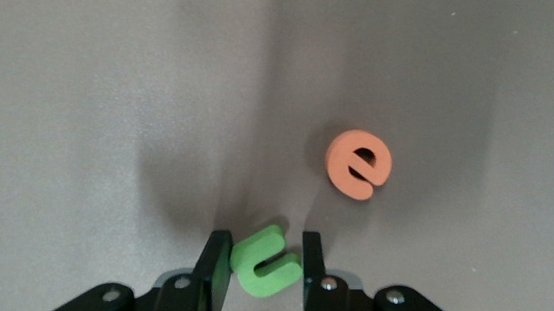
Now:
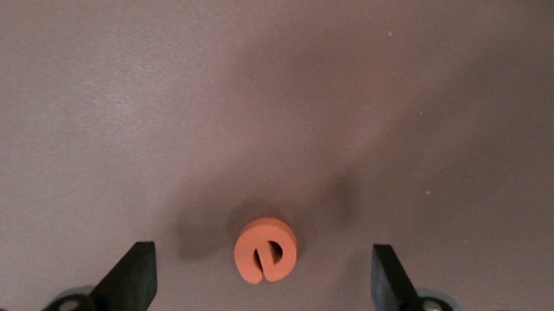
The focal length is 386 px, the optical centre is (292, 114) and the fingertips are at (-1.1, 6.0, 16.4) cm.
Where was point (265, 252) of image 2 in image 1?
[358, 163]
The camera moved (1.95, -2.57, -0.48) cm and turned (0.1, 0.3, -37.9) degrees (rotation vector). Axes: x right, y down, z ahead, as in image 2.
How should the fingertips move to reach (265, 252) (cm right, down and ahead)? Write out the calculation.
In image 1: (358, 163)
Lens distortion: small
Without the rotation = (358, 163) rotated by (-0.1, -0.3, 37.9) degrees = (312, 193)
Disparity in y = 193 - 252 = -59 px
Pixels from centre = 193 - 114 = 79 px
Depth = (focal length · move down - pixels from centre · move ahead) / disparity = (386 · (-2.57) - 79 · (-0.48)) / (-59) = (-992.02 - (-37.92)) / (-59) = -954.1 / (-59) = 16.2 cm
Right of the camera = (x - centre x) · depth / focal length = (265 - 292) · 16.2 / 386 = -1.1 cm
Down from the camera = (y - centre y) · depth / focal length = (252 - 114) · 16.2 / 386 = 5.8 cm
Offset = (right, down, depth) - fingertips = (-1.1, 5.8, 16.2) - (-1.1, 6.0, 16.4) = (0.0, -0.2, -0.2) cm
Between the fingers? yes
